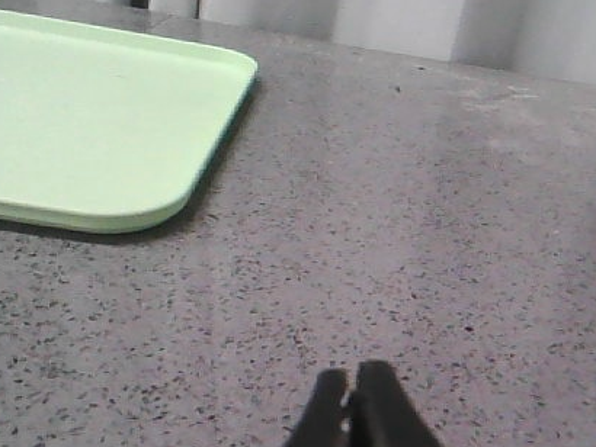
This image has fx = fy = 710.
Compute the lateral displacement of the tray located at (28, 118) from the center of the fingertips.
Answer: Left: 175 millimeters.
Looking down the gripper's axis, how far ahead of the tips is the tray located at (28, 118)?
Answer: 279 millimeters.
